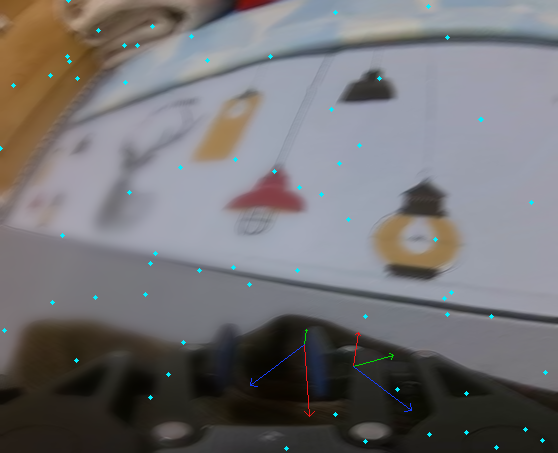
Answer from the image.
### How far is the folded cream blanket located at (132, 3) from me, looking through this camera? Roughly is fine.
66 centimetres

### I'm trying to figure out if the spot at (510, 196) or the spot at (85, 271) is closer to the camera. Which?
The spot at (510, 196)

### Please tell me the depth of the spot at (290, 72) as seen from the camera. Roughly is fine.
41 centimetres

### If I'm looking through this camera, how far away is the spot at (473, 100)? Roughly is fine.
26 centimetres

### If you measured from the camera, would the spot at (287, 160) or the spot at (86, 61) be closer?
The spot at (287, 160)

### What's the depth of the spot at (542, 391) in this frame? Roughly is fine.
12 centimetres

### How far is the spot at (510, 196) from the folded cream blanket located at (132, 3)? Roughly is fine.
89 centimetres

